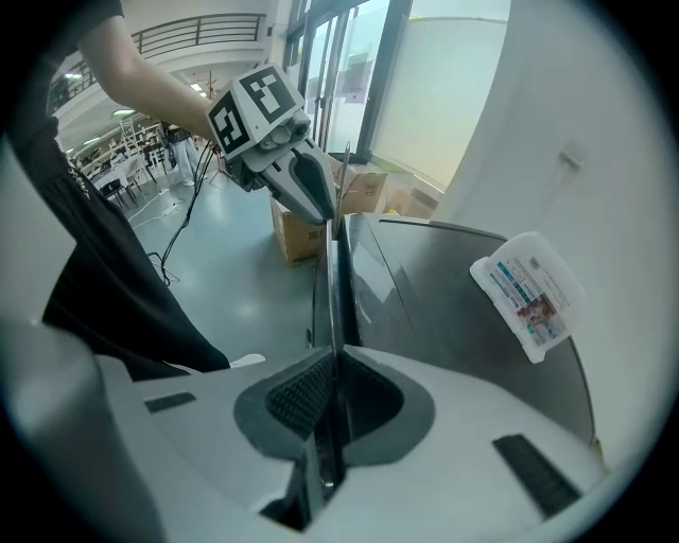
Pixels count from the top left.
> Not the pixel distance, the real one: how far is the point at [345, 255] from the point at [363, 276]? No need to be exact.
4 centimeters
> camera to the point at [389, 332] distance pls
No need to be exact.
12 centimeters
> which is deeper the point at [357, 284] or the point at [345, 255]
the point at [345, 255]
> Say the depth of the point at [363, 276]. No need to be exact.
16 centimeters
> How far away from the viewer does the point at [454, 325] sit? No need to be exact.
14 centimeters
